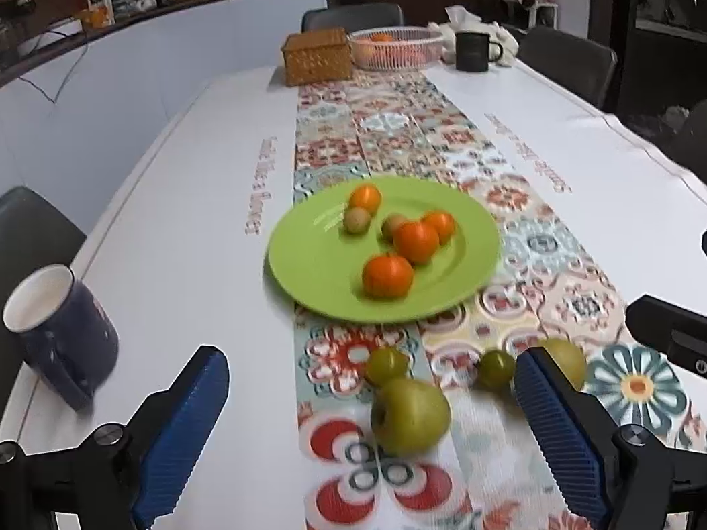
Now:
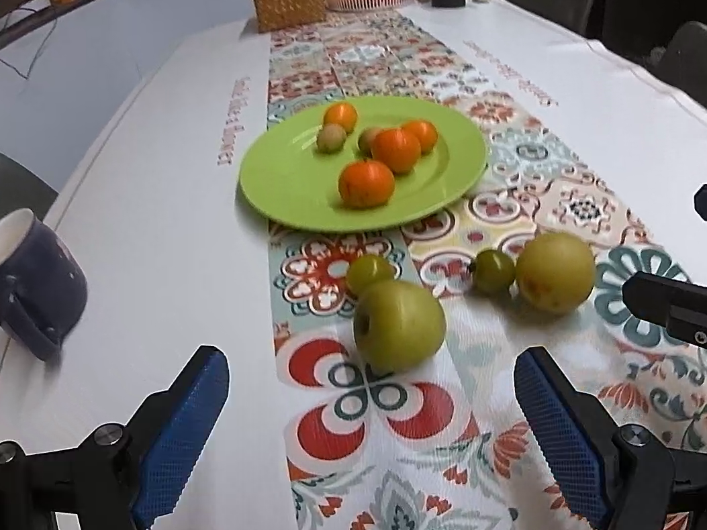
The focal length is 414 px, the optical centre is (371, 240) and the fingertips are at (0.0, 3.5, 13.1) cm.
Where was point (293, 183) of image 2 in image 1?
[318, 266]
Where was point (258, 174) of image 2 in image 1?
[285, 253]
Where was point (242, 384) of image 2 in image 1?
[266, 449]
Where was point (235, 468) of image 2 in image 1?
[259, 526]
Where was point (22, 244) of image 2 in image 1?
[62, 306]
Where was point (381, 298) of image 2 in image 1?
[396, 394]
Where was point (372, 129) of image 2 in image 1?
[396, 217]
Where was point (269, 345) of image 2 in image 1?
[293, 420]
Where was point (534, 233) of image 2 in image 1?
[537, 329]
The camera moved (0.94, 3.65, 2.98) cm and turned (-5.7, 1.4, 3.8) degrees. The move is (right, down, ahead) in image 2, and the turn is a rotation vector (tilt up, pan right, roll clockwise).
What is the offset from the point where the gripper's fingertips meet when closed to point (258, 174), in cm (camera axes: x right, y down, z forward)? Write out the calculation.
Same point in image 1: (285, 253)
Lens distortion: small
With the camera's turn undone = (285, 253) rotated by (5.7, -1.4, -3.8) degrees = (274, 218)
Shift in y = 218 − 174 = 44 px
Pixels from centre = 218 − 240 = -22 px
Depth = (focal length × move down − pixels from centre × move ahead) ÷ shift = (414 × 3.65 − (-22) × 2.98) ÷ 44 = (1511.1 − (-65.56)) ÷ 44 = 1576.66 ÷ 44 = 35.8 cm
Right of the camera ≈ -10.2 cm
Down from the camera ≈ -6.0 cm
Offset = (right, down, depth) − fingertips = (-10.2, -6.0, 35.8) − (0.0, 3.5, 13.1) = (-10.2, -9.5, 22.7) cm
Between the fingers? no
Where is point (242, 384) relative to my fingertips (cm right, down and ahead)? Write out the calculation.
Same point in image 1: (266, 449)
Lens distortion: large, but it has little effect on this depth
With the camera's turn undone = (266, 449) rotated by (5.7, -1.4, -3.8) degrees = (272, 407)
Shift in x = 272 − 242 = 30 px
Pixels from centre = 272 − 371 = -99 px
Depth = (focal length × move right − pixels from centre × move ahead) ÷ shift = (414 × 0.94 − (-99) × 2.98) ÷ 30 = (389.16 − (-295.02)) ÷ 30 = 684.18 ÷ 30 = 22.8 cm
Right of the camera ≈ -7.7 cm
Down from the camera ≈ 8.6 cm
Offset = (right, down, depth) − fingertips = (-7.7, 8.6, 22.8) − (0.0, 3.5, 13.1) = (-7.7, 5.1, 9.7) cm
Between the fingers? no
